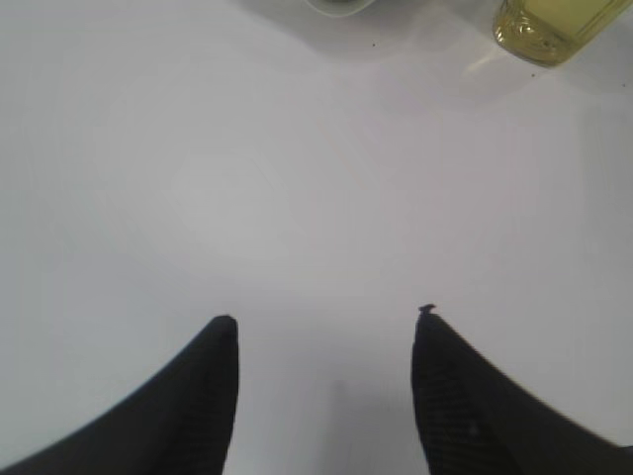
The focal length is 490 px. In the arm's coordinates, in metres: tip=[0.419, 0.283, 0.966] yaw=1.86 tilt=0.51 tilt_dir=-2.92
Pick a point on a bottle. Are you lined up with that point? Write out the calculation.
Bottle: pixel (544, 32)
Where the gripper would land: (309, 311)
Offset right in the image ≈ 0.155 m
Offset up in the image ≈ 0.187 m
Image right, in the arm's axes = (cos(yaw), sin(yaw)) = (cos(1.86), sin(1.86)) = (-0.285, 0.958)
Image up, in the arm's axes = (-sin(yaw), cos(yaw)) = (-0.958, -0.285)
Move = offset right × image right + offset up × image up = 0.155 × (-0.285, 0.958) + 0.187 × (-0.958, -0.285) = (-0.223, 0.095) m
New position = tip + move = (0.419, 0.283) + (-0.223, 0.095) = (0.196, 0.378) m
Length of the move = √((-0.223)² + 0.095²) = 0.242 m
Lined up (within 0.02 m)? 0.242 ≥ 0.02, so no
